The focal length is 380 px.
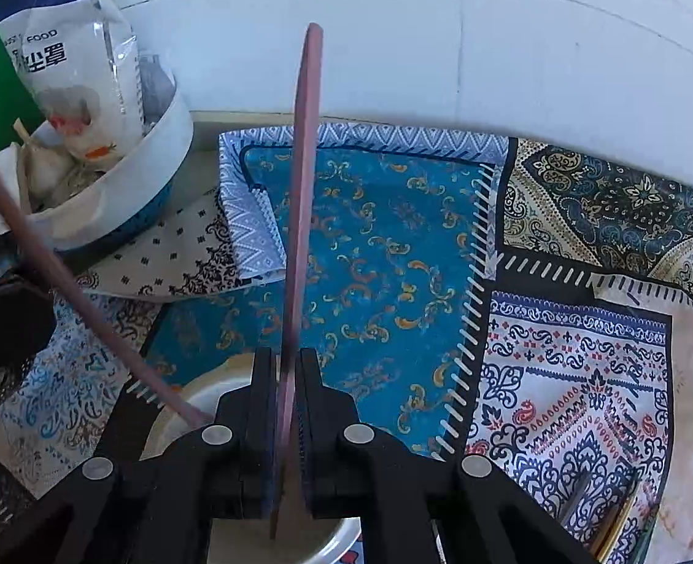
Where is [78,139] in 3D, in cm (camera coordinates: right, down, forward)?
(-17.8, -9.8, 19.6)

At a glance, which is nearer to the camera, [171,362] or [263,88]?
[171,362]

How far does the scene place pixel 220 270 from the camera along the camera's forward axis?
0.916 feet

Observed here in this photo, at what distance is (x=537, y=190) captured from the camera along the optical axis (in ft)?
0.893

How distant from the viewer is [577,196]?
0.260 metres

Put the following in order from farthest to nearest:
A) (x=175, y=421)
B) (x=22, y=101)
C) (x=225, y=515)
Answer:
(x=22, y=101) > (x=175, y=421) > (x=225, y=515)

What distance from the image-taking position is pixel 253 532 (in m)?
0.122

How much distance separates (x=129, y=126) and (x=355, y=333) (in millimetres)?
204

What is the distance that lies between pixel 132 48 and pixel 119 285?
0.560 feet

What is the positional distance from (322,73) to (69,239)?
0.223 metres

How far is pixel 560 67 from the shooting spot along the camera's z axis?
0.633ft

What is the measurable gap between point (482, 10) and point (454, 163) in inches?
4.86

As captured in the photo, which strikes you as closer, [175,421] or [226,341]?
[175,421]

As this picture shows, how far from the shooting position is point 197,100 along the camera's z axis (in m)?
0.308

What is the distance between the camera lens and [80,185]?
0.241m

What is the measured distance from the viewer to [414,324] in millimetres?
248

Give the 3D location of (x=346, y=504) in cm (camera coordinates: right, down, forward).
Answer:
(0.2, 4.6, 6.9)

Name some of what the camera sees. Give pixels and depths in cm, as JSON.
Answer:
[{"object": "bowl", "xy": [337, 543], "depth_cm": 11.0}]
